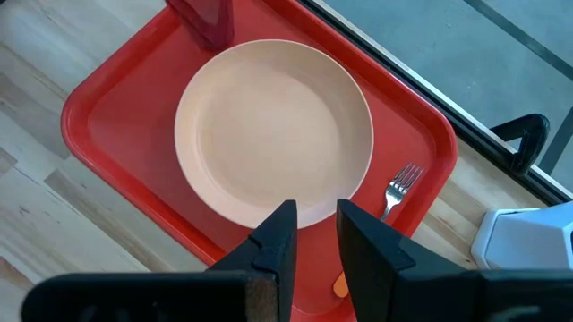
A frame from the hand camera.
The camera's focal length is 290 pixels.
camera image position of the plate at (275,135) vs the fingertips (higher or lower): Higher.
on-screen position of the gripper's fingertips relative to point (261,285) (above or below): Above.
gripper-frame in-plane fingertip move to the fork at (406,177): 6.0 in right, 4.3 in down.
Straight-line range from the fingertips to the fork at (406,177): 13.4 in.
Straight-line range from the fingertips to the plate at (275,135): 11.7 in.
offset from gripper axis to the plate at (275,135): 1.3 in left, 1.9 in down.
